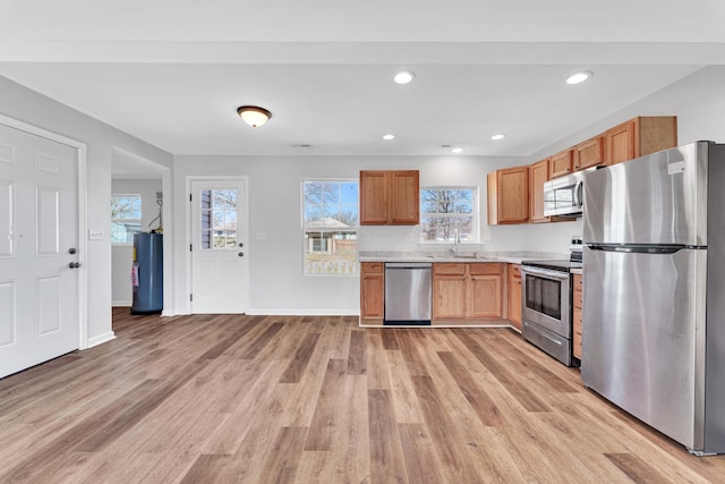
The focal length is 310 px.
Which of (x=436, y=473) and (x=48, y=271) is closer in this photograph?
(x=436, y=473)

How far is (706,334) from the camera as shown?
1.70 metres

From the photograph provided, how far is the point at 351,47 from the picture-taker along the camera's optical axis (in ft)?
6.23

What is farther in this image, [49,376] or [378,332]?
[378,332]

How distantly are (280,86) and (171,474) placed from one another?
2739 mm

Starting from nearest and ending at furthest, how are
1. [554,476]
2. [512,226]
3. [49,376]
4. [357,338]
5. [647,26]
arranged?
[554,476] → [647,26] → [49,376] → [357,338] → [512,226]

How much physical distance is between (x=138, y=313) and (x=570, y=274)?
5.88 meters

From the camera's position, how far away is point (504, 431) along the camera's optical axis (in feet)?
6.19

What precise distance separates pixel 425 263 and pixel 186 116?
3312mm

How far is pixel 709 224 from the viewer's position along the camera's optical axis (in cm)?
168

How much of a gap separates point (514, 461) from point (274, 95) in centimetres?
320

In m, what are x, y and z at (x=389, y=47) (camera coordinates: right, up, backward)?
(0.16, 1.20, -1.90)

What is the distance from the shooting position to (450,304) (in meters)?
4.19

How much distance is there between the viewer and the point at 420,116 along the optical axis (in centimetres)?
330

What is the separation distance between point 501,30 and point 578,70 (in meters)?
1.05

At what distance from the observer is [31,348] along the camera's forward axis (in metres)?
2.77

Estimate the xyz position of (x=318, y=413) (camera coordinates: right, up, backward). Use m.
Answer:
(-0.29, -1.15, -2.07)

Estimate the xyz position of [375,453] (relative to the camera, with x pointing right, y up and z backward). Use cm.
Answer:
(7, -115, -168)

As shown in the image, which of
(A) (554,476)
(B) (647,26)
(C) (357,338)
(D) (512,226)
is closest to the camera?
(A) (554,476)

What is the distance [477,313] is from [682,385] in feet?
8.09

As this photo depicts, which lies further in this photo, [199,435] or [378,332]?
[378,332]

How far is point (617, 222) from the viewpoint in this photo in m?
2.15

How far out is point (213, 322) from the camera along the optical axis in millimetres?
4363
